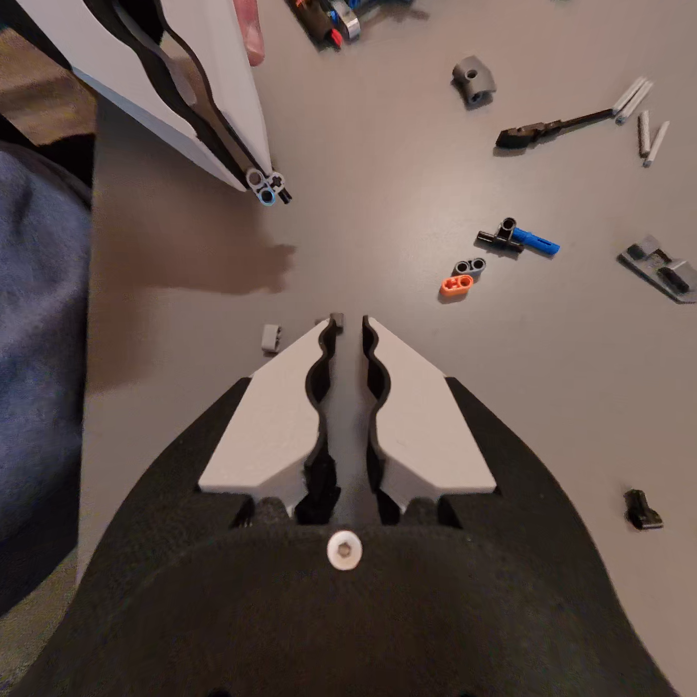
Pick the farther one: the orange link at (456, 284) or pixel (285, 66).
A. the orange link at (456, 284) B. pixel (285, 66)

B. pixel (285, 66)

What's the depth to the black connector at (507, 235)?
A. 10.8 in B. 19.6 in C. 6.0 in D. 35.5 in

C. 6.0 in

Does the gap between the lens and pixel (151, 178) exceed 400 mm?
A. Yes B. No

B. No

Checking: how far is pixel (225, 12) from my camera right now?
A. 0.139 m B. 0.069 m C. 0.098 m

C. 0.098 m

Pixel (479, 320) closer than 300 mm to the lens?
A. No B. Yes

B. Yes

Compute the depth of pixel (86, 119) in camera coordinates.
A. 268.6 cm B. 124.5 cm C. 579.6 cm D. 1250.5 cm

B. 124.5 cm

